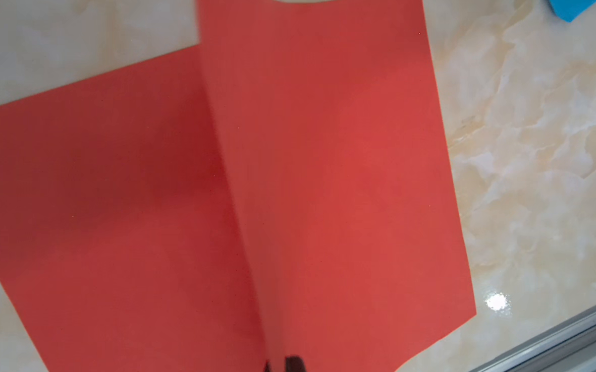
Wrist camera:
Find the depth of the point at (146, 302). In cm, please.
approximately 16.6 cm
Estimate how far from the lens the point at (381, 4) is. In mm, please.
approximately 168 mm
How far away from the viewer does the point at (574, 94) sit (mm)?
approximately 208 mm
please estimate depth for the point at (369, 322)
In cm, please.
approximately 19.9 cm
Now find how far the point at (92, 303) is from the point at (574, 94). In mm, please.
approximately 288 mm
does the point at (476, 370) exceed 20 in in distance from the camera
no
